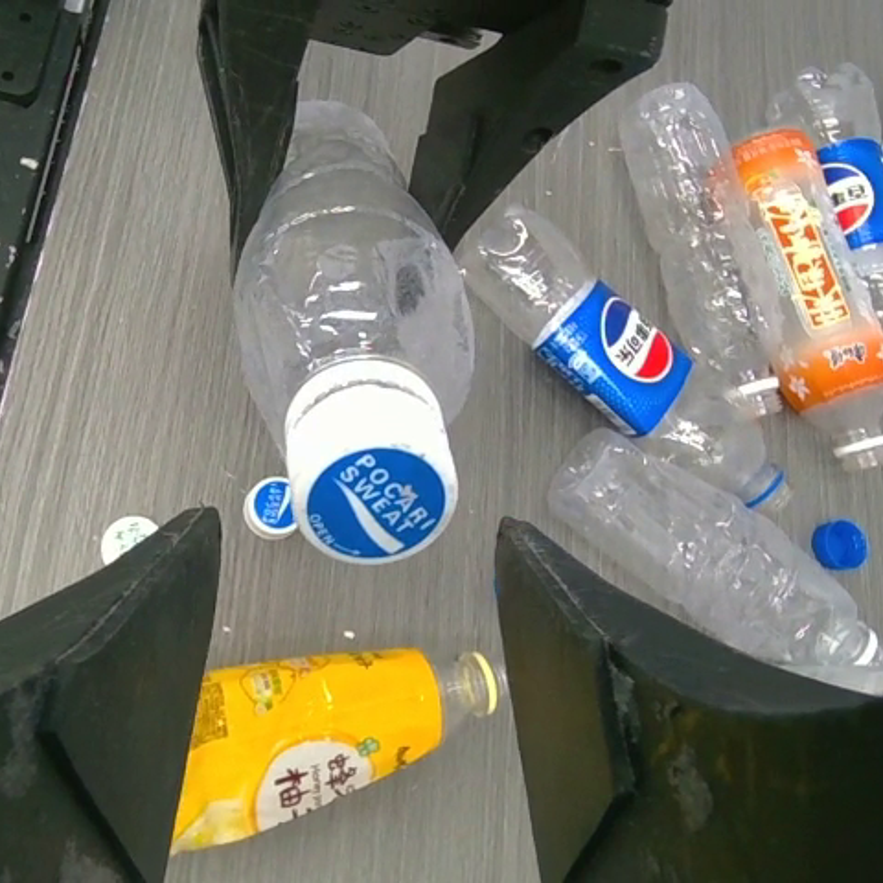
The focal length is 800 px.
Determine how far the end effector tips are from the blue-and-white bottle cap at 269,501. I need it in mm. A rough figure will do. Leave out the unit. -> 254
